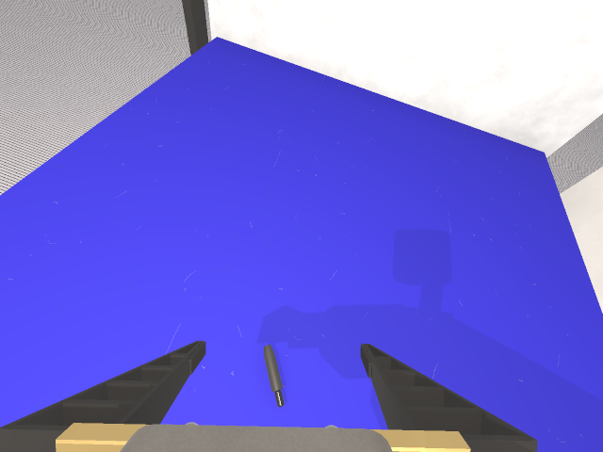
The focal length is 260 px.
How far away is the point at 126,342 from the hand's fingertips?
15.5cm
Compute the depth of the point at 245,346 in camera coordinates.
22.0cm
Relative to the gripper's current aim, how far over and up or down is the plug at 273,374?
left 1.4cm; down 6.1cm
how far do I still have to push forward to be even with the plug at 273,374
7.4cm
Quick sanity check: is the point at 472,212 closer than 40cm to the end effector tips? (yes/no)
yes
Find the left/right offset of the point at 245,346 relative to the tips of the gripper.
left 4.0cm
